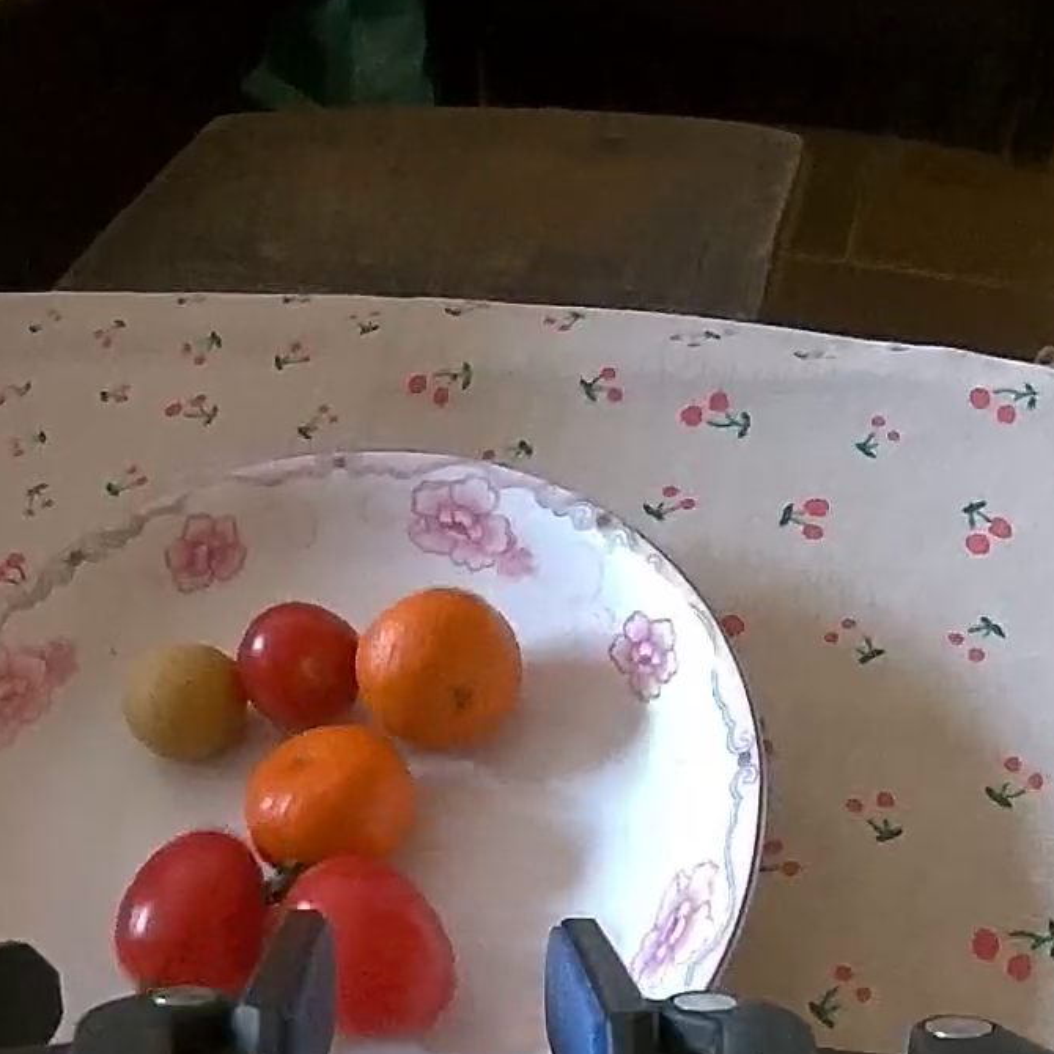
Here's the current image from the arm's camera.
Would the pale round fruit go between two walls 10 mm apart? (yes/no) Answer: no
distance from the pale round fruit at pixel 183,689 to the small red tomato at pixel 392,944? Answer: about 83 mm
